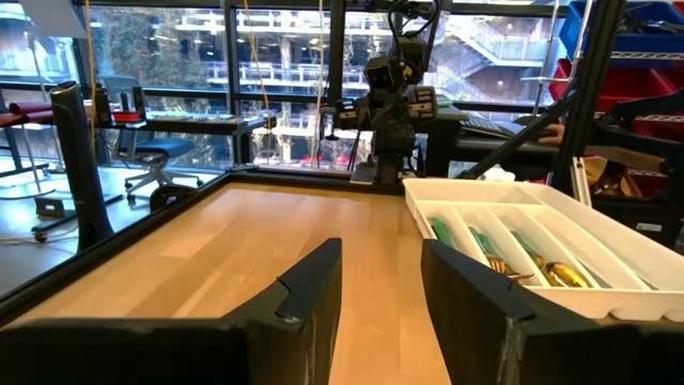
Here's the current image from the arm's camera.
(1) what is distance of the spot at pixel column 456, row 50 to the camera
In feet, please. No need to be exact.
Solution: 9 feet
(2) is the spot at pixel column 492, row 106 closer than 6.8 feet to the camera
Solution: Nope
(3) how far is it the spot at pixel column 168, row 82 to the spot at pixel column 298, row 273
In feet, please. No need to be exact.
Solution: 12 feet
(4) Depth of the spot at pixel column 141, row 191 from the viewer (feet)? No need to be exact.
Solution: 9 feet
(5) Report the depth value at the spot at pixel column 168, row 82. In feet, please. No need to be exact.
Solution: 10 feet
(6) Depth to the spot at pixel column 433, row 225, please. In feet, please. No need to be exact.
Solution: 2 feet
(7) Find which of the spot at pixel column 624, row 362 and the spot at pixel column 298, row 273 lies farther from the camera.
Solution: The spot at pixel column 298, row 273
